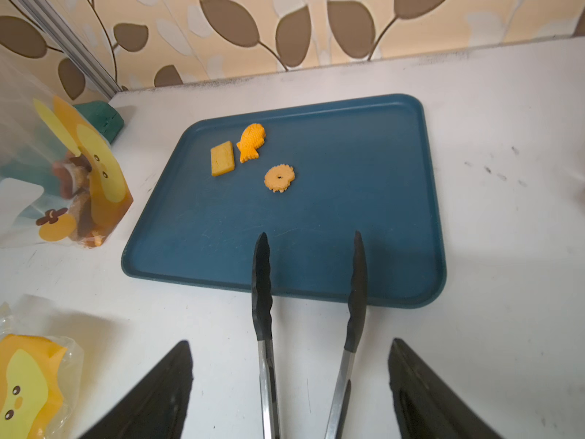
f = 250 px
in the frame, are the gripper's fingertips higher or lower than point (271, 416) higher
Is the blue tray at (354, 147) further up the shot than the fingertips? yes
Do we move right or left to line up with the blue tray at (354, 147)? right
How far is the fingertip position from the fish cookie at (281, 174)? around 10.1 inches
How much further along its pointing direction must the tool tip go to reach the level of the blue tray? around 10.6 inches
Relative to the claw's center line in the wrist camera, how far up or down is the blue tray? 0.7 inches up
